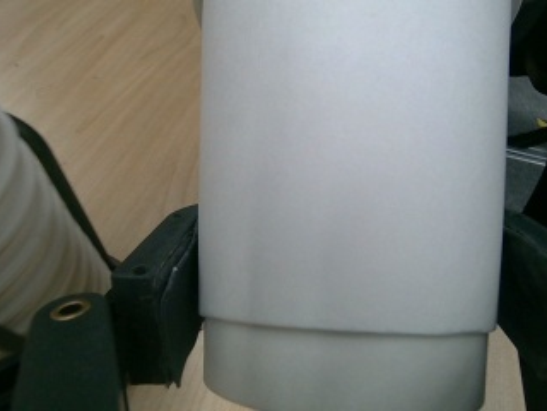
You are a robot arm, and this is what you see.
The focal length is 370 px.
depth from camera for the cup seen at (351, 172)
Options: 4 centimetres | 6 centimetres
6 centimetres
How far into the scene is the spot at (217, 187), counting from the camera?
Options: 7 centimetres | 11 centimetres
7 centimetres
In terms of distance from the camera, does the spot at (29, 65) exceed the spot at (296, 184)?
Options: No | Yes
Yes
What's the straight distance from the cup seen at (351, 172) over to the spot at (296, 184)? Round it.
1 centimetre
